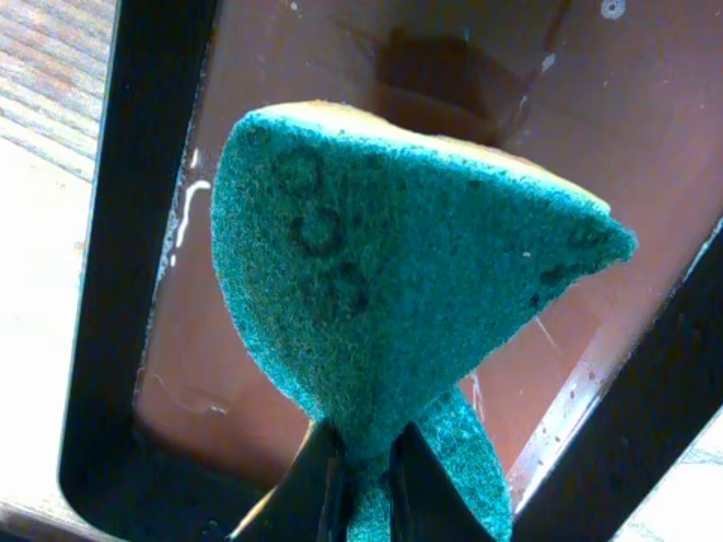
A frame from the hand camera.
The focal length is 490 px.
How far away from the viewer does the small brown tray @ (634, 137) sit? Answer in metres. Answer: It's about 0.150 m away.
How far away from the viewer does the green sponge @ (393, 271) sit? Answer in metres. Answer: It's about 0.078 m away.
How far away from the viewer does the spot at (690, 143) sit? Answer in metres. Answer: It's about 0.149 m away.
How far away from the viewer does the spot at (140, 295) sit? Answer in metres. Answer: It's about 0.178 m away.
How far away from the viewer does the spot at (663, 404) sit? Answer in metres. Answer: It's about 0.159 m away.
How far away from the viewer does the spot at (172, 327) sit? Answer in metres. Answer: It's about 0.191 m away.
